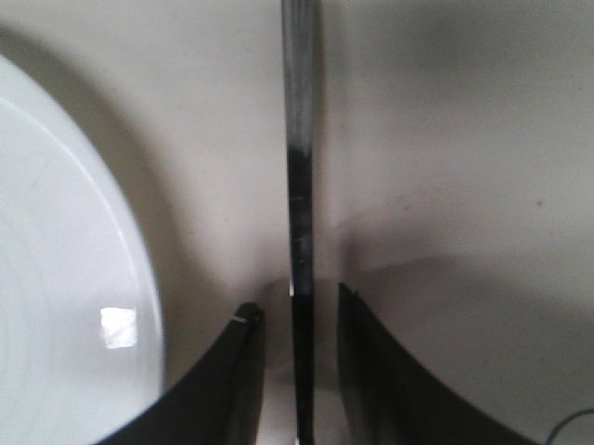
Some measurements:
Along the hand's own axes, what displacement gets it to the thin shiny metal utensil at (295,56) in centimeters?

0.3 cm to the left, 6.7 cm up, 3.4 cm forward

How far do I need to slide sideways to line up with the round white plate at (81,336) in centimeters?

6.3 cm to the left

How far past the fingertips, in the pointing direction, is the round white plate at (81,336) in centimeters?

1.1 cm

